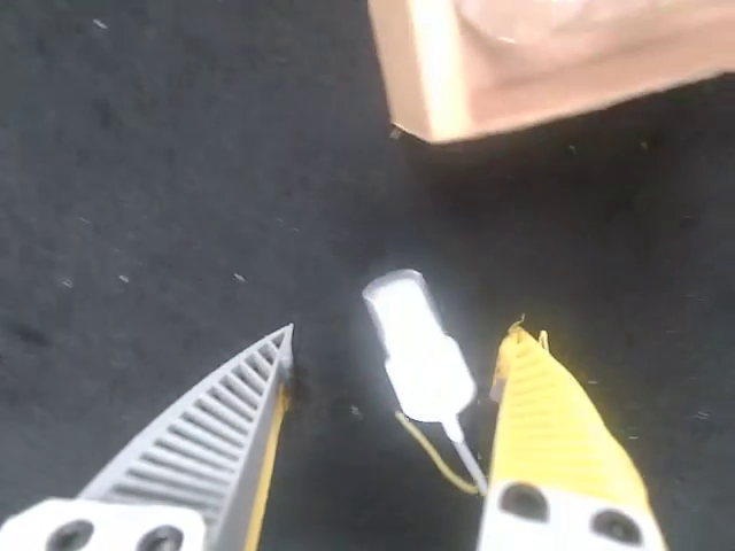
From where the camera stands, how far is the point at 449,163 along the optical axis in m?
0.160

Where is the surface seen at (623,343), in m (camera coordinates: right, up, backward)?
(0.094, -0.025, -0.182)

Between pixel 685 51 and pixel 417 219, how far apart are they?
0.079 m

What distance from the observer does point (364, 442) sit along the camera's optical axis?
0.601ft

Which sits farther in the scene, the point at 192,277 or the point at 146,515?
the point at 192,277

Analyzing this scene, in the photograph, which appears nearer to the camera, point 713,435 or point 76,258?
point 76,258

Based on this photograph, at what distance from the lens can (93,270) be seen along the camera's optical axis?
15.8cm

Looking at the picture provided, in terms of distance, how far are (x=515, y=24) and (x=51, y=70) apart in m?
0.129

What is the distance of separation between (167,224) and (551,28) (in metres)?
0.125

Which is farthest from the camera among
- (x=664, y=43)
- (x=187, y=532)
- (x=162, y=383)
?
(x=162, y=383)

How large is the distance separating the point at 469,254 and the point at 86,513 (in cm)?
12.8

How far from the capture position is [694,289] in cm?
17.9

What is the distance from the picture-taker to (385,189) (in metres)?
0.160

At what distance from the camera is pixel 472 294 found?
172 millimetres

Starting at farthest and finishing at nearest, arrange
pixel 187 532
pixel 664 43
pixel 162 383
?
1. pixel 162 383
2. pixel 664 43
3. pixel 187 532

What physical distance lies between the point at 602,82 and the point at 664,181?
0.070m

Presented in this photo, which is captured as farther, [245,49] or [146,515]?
[245,49]

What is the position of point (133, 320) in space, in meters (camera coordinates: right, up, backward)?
(-0.069, -0.015, -0.164)

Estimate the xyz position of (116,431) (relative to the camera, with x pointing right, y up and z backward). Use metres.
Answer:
(-0.078, -0.052, -0.173)

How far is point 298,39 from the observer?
0.147m

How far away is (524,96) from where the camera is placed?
0.123 m

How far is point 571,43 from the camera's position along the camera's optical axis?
150mm
